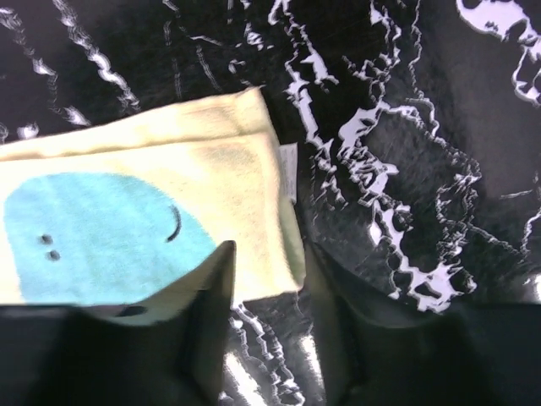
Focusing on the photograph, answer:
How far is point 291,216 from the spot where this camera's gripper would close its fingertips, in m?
0.06

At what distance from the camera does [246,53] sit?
0.596ft

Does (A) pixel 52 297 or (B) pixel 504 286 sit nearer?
(B) pixel 504 286

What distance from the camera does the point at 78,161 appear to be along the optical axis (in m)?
0.22

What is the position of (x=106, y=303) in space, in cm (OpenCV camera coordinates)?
(-12.8, 7.4, 25.1)

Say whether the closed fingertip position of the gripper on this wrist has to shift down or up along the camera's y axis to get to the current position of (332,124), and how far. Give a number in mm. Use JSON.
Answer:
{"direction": "up", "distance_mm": 66}

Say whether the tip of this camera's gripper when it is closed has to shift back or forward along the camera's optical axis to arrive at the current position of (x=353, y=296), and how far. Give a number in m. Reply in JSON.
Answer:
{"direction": "back", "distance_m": 0.064}

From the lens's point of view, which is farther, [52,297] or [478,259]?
[52,297]

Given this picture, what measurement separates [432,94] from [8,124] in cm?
26.8

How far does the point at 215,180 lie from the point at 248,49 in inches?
3.04

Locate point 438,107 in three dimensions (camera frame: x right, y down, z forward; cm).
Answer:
(8.9, -5.3, 17.7)

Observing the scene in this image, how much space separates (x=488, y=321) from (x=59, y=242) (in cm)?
27.5

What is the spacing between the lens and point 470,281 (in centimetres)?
21.1

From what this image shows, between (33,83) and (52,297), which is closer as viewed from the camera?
(33,83)

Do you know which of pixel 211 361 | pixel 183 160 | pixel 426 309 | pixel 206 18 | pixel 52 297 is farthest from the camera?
pixel 52 297

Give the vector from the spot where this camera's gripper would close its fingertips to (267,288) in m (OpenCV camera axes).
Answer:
(-0.002, 0.035, 0.069)

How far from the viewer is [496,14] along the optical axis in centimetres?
15.8

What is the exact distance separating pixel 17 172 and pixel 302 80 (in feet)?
0.67

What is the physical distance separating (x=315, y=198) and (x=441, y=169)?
0.243 ft

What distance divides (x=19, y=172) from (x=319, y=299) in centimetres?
23.3

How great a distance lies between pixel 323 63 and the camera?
0.18m

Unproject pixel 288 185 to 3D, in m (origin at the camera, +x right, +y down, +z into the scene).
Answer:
(0.009, -0.013, 0.199)

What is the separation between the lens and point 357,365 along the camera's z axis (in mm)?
61

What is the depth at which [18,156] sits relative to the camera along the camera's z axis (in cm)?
22.5

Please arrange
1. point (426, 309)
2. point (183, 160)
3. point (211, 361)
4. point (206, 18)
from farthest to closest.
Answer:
1. point (426, 309)
2. point (183, 160)
3. point (206, 18)
4. point (211, 361)

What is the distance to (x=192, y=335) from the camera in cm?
7.0

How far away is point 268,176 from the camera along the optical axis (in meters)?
0.19
